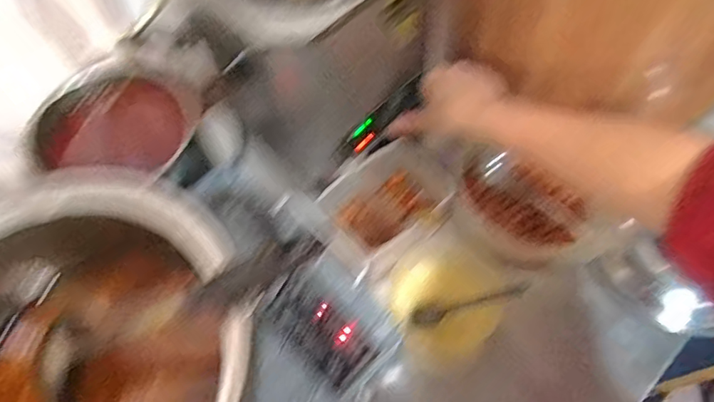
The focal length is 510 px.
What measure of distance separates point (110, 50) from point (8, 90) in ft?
0.402

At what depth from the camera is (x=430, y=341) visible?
53.0 centimetres

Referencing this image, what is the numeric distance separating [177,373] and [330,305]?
150mm

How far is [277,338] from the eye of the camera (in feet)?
1.597

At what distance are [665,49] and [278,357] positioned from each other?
655mm

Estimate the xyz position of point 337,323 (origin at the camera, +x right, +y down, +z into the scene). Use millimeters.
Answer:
(-19, 119, 498)

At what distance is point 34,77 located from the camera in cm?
60.8

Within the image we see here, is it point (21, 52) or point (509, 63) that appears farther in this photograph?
point (21, 52)

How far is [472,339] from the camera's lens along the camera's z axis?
1.750 ft

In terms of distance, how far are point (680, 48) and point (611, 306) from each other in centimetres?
39.0

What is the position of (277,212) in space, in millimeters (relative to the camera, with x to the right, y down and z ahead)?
(-90, 12, 580)

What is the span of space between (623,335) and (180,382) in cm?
44.0

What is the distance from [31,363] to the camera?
41.3 centimetres

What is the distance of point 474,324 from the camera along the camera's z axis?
1.762 feet

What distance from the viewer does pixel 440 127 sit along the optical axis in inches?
21.92

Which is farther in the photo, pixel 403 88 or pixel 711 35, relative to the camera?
pixel 711 35

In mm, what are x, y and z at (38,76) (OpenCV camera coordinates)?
(-379, -148, 610)

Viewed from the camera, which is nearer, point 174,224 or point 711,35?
point 174,224

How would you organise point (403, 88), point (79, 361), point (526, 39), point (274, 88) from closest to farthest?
point (79, 361)
point (526, 39)
point (403, 88)
point (274, 88)

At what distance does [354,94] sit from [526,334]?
33.4 cm

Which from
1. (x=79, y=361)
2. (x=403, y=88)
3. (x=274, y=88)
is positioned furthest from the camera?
(x=274, y=88)

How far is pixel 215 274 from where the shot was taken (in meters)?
0.363

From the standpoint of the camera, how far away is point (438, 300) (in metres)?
0.540
